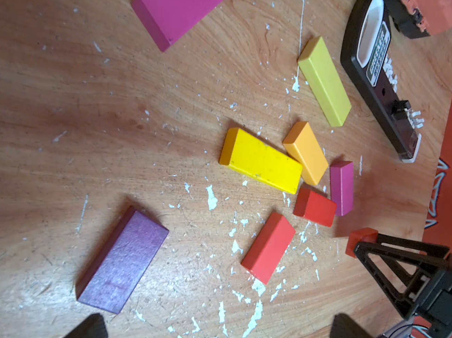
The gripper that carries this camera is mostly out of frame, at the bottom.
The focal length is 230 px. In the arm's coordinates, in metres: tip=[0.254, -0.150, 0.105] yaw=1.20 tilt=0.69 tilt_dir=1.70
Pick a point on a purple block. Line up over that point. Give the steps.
Purple block: at (123, 261)
Spot straight below the gripper: (152, 260)
Gap right in the picture ≈ -0.018 m
Gap up in the picture ≈ 0.004 m
Picture right, in the arm's axes = (cos(yaw), sin(yaw)) = (cos(1.20), sin(1.20)) = (0.362, 0.932)
Picture up, in the arm's axes = (-sin(yaw), cos(yaw)) = (-0.932, 0.362)
Move = gap right × picture right + gap up × picture up = -0.018 × (0.362, 0.932) + 0.004 × (-0.932, 0.362) = (-0.010, -0.015) m
Target = tip + move = (0.254, -0.150) + (-0.010, -0.015) = (0.244, -0.165) m
Length of the move = √((-0.010)² + (-0.015)²) = 0.018 m
Lined up to begin with (within 0.02 m)? 0.018 < 0.02, so yes
